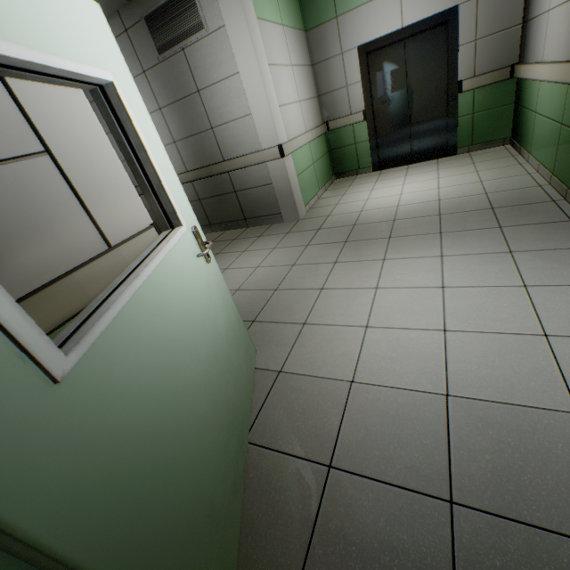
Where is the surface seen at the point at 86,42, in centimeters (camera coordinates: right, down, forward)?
(-72, -89, 104)

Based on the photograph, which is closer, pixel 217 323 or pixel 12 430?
pixel 12 430

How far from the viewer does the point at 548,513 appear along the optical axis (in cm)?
102

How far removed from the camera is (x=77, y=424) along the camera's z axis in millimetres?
628

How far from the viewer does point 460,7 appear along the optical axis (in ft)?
13.9

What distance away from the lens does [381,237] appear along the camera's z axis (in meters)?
3.26

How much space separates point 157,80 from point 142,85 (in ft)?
1.06

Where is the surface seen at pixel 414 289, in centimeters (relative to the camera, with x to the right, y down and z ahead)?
(105, 3, 230)

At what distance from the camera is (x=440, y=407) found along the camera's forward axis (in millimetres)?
1446

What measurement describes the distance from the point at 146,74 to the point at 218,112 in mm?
1271

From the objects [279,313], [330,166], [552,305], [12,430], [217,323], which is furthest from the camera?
[330,166]

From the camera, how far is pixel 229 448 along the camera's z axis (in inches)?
51.7

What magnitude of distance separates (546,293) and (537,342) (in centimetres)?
49

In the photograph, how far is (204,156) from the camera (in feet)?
15.3

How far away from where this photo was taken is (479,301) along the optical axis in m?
1.99

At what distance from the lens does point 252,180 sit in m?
4.56

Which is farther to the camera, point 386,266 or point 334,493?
point 386,266

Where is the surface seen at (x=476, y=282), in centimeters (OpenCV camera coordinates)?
(145, -2, 216)

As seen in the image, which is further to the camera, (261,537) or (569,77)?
(569,77)

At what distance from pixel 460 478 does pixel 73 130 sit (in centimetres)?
226

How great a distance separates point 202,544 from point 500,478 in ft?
3.80

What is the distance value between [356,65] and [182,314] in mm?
5840

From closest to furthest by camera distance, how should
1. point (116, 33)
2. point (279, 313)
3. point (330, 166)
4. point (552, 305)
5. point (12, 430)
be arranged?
point (12, 430)
point (552, 305)
point (279, 313)
point (116, 33)
point (330, 166)
